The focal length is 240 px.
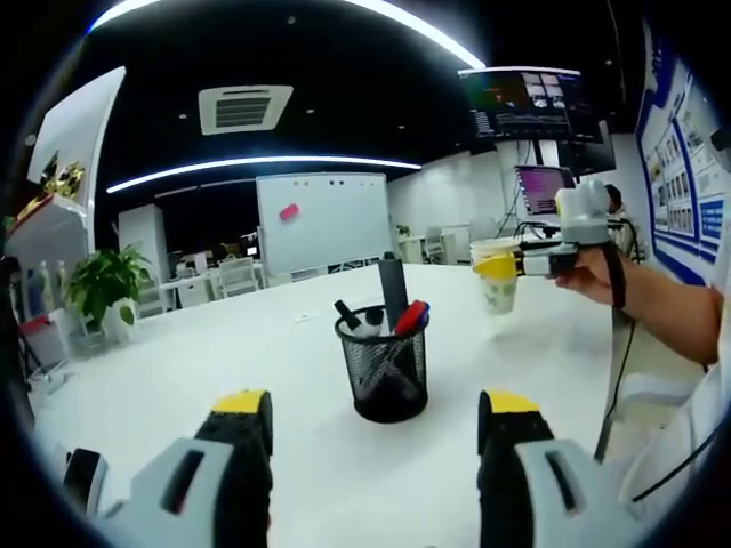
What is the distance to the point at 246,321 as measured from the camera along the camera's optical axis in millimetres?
600

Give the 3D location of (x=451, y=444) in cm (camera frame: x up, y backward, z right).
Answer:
(-14.4, -16.4, 6.6)

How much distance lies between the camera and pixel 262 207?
1.224 m

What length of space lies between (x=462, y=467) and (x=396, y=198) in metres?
6.610

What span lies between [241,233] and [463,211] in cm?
516.5

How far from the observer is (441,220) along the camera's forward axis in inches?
214.48

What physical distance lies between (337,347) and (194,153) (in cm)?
388.0

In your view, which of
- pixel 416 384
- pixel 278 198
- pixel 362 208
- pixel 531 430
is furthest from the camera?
pixel 362 208

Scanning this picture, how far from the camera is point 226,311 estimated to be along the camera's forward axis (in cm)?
73.8

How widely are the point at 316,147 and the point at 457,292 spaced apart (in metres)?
4.141

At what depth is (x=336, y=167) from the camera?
488.3 cm

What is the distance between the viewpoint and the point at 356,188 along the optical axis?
1536 millimetres

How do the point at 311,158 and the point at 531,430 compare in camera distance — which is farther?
the point at 311,158

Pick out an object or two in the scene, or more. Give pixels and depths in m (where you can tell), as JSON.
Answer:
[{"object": "whiteboard", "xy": [322, 220], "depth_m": 1.427}, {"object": "white table", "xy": [263, 343], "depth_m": 0.447}, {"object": "potted plant", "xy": [105, 292]}, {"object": "cable", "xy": [623, 365]}, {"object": "black mesh pen holder", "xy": [384, 368]}]

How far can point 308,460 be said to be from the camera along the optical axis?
0.533ft

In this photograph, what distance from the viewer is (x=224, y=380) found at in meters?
0.300

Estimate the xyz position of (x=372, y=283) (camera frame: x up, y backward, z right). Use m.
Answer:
(-0.022, -0.889, -0.008)

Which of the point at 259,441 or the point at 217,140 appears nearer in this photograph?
the point at 259,441
